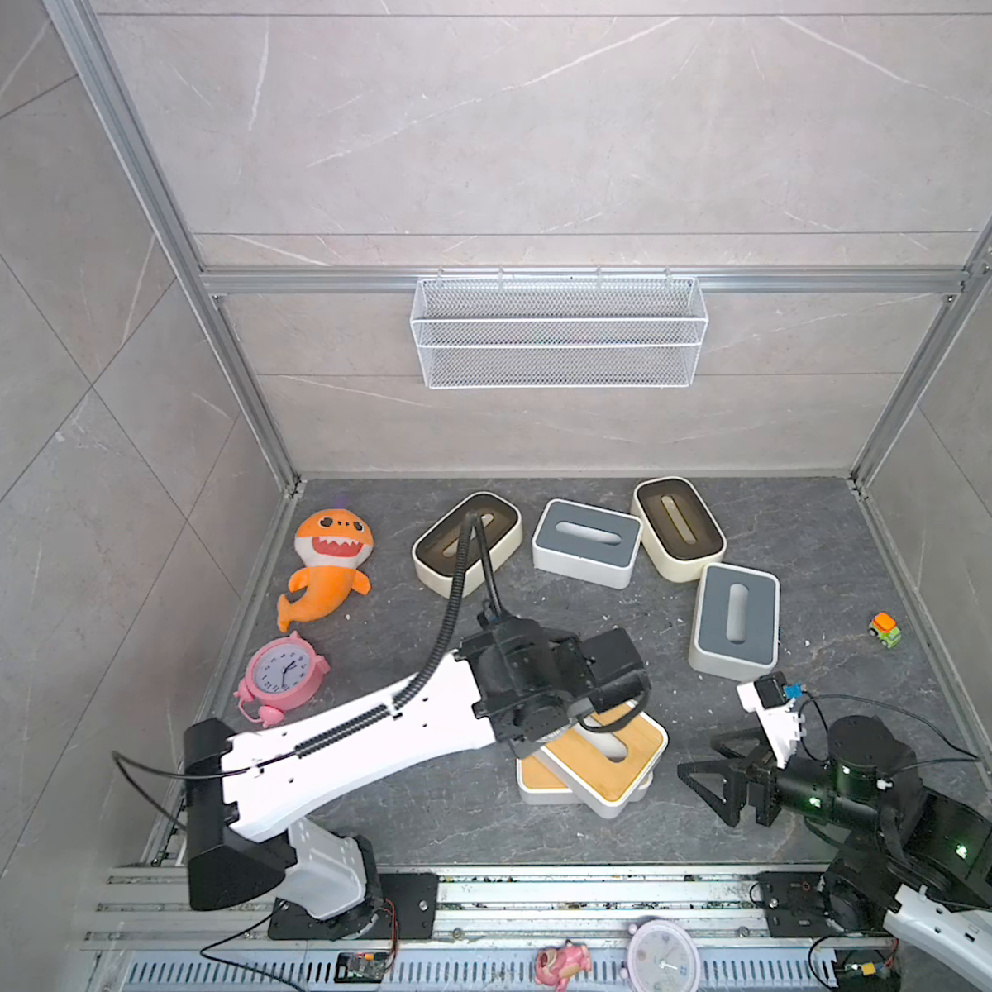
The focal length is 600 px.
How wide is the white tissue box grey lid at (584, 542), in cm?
18.9
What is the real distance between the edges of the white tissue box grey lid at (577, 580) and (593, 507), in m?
0.142
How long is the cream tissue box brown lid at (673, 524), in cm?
21.7
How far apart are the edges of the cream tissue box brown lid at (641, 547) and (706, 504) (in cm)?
14.6
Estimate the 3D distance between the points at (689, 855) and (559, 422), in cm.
75.8
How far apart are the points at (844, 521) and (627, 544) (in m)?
0.452
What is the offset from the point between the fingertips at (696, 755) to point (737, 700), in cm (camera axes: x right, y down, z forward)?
3.3, -7.9, -5.1
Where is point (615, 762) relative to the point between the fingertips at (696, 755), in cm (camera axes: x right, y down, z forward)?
-9.1, 2.6, 4.5
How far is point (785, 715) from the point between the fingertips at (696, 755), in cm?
12.4
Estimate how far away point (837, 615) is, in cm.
103.0
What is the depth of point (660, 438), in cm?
121.1
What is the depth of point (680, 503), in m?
1.117
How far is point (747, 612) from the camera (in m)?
0.993
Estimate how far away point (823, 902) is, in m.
0.740
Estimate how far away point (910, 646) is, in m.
0.993
